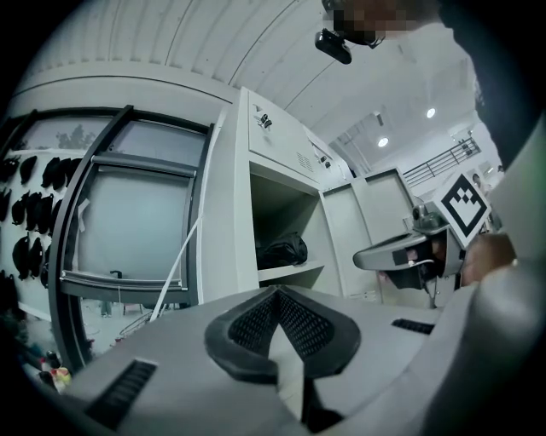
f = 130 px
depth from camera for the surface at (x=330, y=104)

About 49.2 inches

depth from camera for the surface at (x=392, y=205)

About 10.9 inches

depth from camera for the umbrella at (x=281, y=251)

About 11.6 inches

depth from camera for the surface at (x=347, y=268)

About 12.0 inches

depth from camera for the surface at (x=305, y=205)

About 17.9 inches

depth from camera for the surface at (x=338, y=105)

About 48.2 inches

